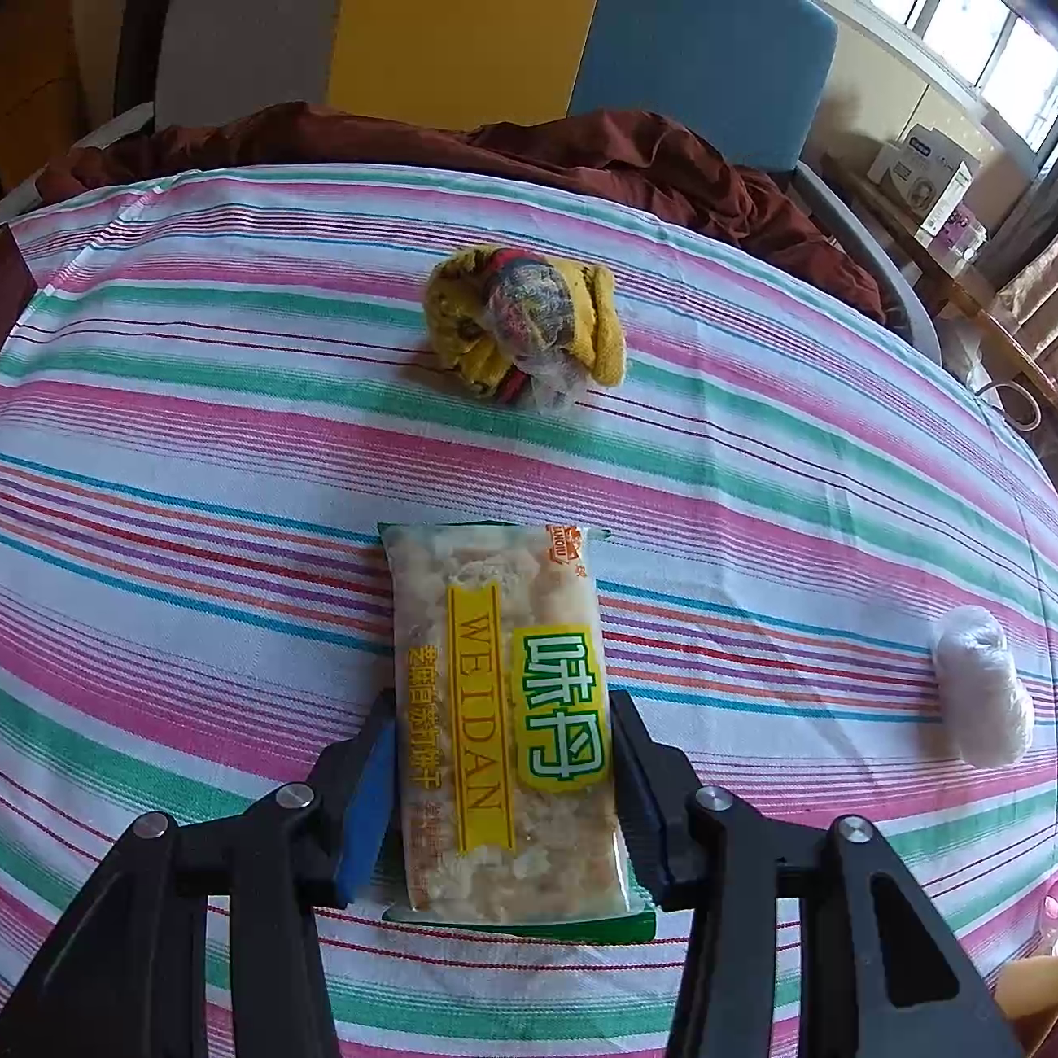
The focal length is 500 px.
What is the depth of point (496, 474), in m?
0.16
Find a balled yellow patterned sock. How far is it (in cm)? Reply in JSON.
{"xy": [526, 326], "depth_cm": 13.3}
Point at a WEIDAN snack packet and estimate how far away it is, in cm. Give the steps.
Location: (506, 619)
Opposite edges: (398, 728), (610, 714)
Size in the image = √((610 - 398)² + (728 - 714)²) = 212 px
Physical size ≈ 4.7 cm
Depth = focal length · physical size / size in the image = 500 · 4.7 / 212 = 11.1 cm
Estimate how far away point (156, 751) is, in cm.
10.4
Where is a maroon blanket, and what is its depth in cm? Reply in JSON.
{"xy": [596, 155], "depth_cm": 31.2}
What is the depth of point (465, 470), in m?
0.16
